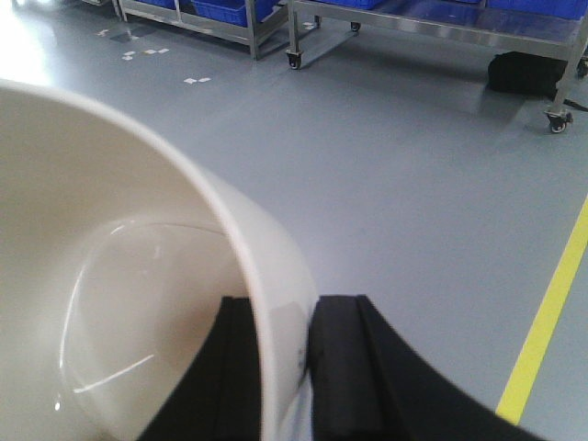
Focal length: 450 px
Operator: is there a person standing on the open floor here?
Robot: No, there's nobody on the floor in this view.
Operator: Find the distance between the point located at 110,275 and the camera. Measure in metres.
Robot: 0.20m, roughly.
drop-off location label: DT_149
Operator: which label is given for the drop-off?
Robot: DT_149
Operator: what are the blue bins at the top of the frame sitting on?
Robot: They're sitting on metal racks with casters.
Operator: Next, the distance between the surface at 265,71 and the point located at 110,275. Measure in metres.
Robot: The distance is about 2.46m.
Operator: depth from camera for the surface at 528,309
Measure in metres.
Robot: Somewhere near 1.28m.
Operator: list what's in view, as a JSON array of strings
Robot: ["large white rounded object", "black gripper parts", "gray floor", "yellow floor line", "blue bins", "metal racks on casters", "black item near the rack"]
